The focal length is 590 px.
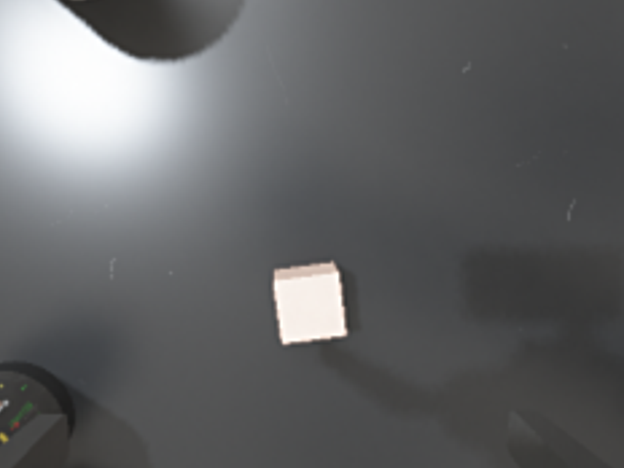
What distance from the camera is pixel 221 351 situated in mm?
294

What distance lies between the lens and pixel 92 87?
0.912 ft

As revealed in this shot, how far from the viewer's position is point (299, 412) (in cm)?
30.0

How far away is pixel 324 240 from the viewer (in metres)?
0.29

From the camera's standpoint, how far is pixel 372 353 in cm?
29.9

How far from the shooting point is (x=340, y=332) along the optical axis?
0.874 ft

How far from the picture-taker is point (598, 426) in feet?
1.01

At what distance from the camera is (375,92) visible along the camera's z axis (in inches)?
11.23

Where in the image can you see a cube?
[307,302]
